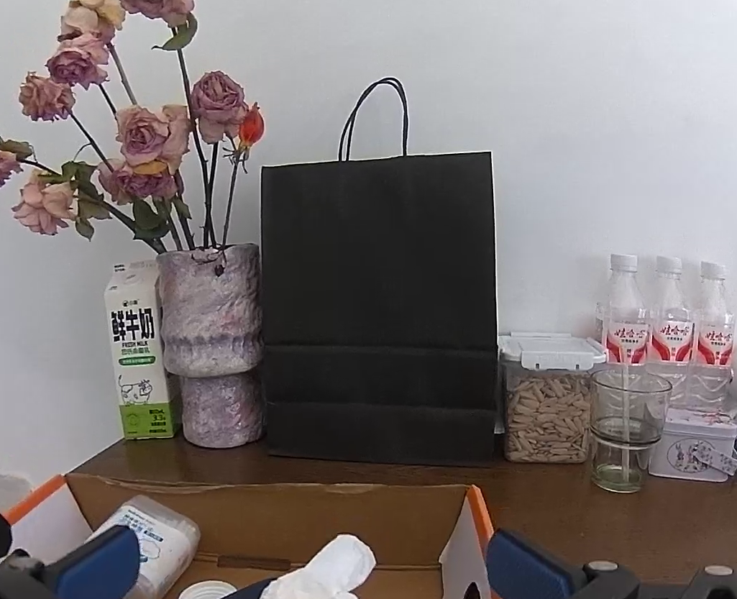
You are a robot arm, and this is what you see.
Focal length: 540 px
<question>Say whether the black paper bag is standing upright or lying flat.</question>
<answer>Standing upright</answer>
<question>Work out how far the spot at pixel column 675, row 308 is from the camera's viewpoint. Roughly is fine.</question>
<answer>Estimated at 568 mm.</answer>
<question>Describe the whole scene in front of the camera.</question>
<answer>A dark wooden surface against a pale wall holds a milk carton, a textured vase of drying pink and purple roses, a black paper bag, a clear container of small tan pieces, glass cups and several plastic bottles. In front of them is an open cardboard box with orange edges, holding a clear plastic container and a crumpled white item. Blue and black gripper parts show at the bottom corners.</answer>
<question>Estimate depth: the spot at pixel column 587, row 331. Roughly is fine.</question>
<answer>I'd estimate 631 mm.</answer>
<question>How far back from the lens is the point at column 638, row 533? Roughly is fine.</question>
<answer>Close to 396 mm.</answer>
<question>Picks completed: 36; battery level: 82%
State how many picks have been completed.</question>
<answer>36 picks</answer>
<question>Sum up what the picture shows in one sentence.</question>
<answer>The picture shows a row of household items, including a vase of flowers, a black paper bag and plastic bottles, on a dark wooden surface behind an open cardboard box.</answer>
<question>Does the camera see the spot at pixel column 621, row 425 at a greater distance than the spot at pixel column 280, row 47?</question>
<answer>No.</answer>
